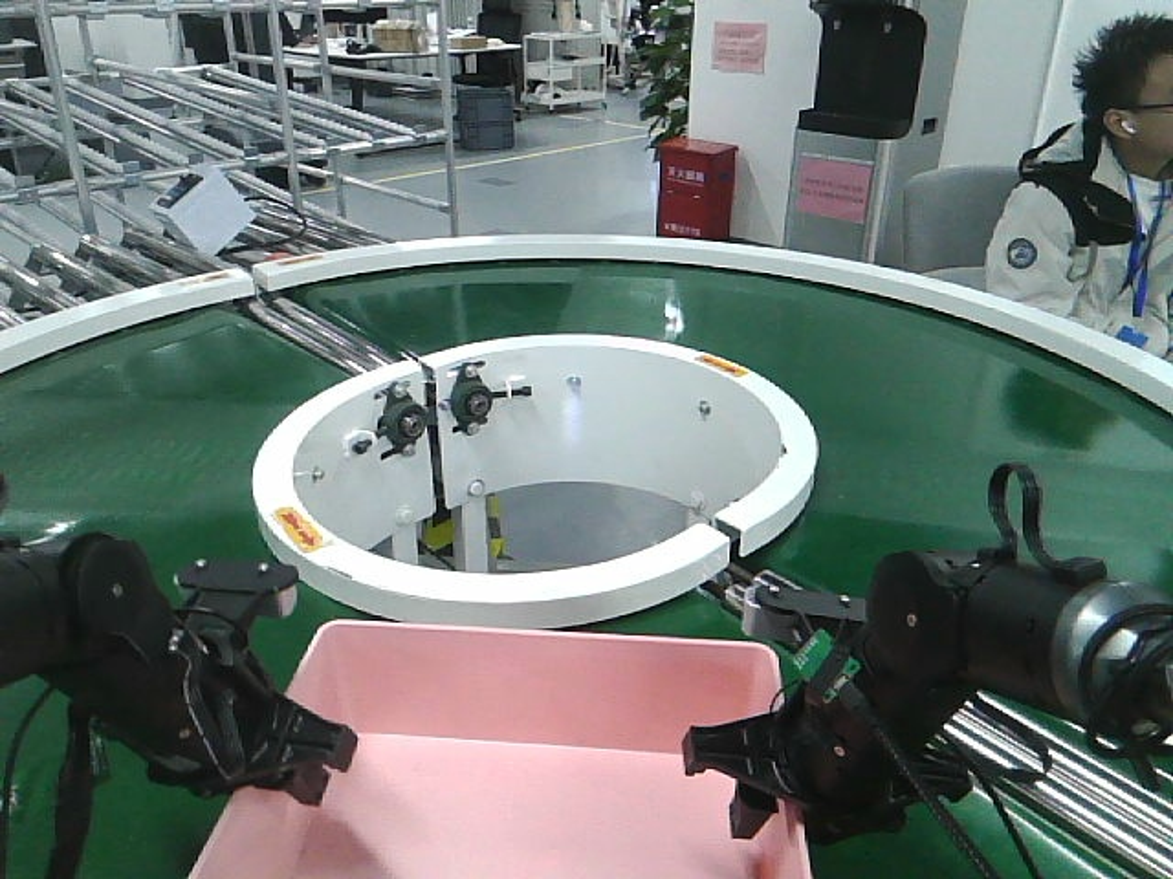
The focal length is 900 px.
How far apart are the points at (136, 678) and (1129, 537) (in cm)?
91.3
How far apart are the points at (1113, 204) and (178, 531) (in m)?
1.712
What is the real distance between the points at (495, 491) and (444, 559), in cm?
62.5
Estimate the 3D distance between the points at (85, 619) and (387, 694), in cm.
30.5
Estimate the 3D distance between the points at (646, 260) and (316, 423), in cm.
87.9
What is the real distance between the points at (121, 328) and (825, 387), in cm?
109.3
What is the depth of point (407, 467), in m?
1.236
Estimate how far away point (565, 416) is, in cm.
134.0
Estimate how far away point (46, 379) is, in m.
1.291
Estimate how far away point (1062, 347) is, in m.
1.332
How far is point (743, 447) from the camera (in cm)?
118.5
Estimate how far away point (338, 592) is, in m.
0.818
